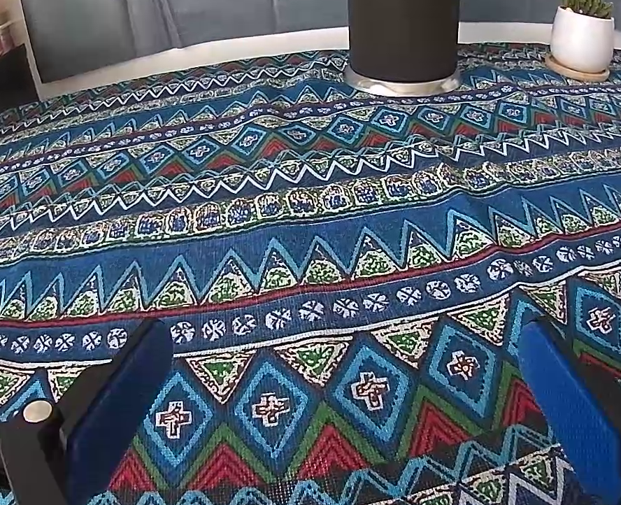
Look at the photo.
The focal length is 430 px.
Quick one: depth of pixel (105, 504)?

approximately 4.8 in

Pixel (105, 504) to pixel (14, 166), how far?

approximately 13.0 in

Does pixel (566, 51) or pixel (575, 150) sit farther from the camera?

pixel (566, 51)

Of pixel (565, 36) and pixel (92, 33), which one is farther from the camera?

pixel (92, 33)

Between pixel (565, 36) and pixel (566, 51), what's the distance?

approximately 0.7 in

